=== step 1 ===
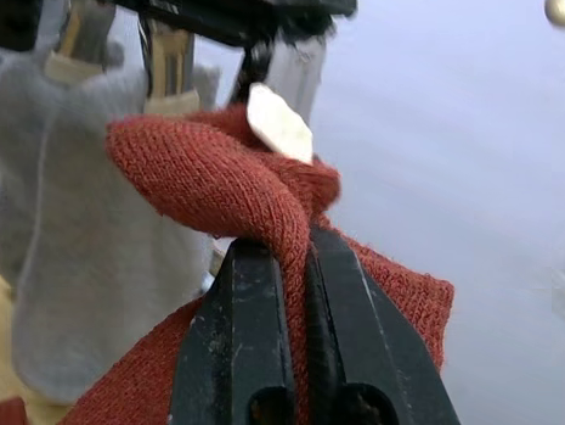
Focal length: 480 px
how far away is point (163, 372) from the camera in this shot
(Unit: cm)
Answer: ~8.6 cm
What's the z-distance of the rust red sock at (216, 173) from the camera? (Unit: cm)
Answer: ~8.4 cm
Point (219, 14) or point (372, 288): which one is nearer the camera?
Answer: Point (372, 288)
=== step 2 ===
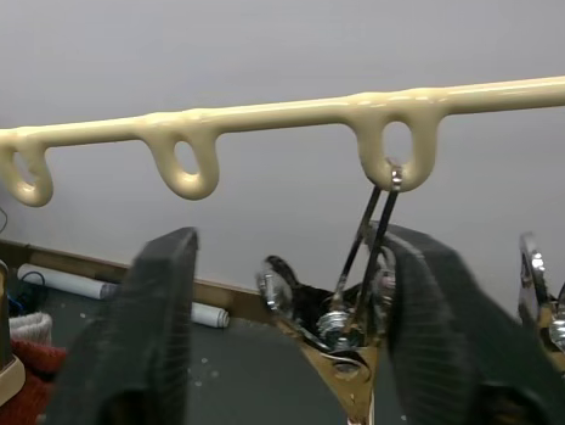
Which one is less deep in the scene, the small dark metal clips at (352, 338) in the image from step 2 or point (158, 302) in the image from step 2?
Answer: Point (158, 302) in the image from step 2
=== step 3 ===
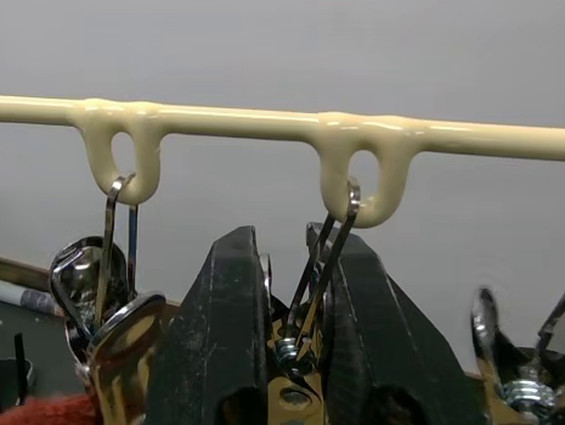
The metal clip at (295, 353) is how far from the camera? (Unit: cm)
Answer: ~8.6 cm
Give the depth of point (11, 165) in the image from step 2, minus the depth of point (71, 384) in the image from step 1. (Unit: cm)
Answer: -12.0 cm
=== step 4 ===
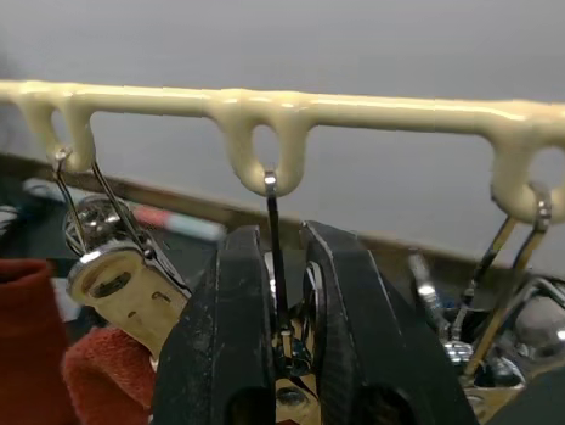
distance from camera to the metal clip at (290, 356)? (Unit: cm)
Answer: ~8.6 cm
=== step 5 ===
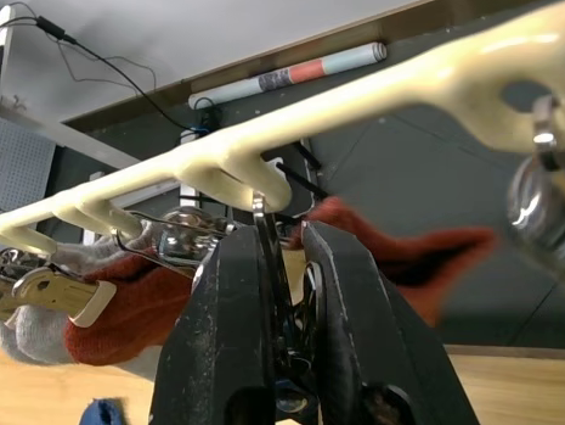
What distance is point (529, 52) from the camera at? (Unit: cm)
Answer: ~7.6 cm
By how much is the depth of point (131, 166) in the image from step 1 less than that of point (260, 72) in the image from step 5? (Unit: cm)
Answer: 121.1 cm
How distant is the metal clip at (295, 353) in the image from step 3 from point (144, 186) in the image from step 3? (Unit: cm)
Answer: ~4.4 cm
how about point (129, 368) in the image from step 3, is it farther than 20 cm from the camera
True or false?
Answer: False
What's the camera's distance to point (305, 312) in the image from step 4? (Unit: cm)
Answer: ~8.7 cm
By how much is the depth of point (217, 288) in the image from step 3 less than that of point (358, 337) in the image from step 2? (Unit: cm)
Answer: 3.0 cm
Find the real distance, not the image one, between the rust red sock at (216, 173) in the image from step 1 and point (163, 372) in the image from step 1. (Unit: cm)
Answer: ~3.7 cm
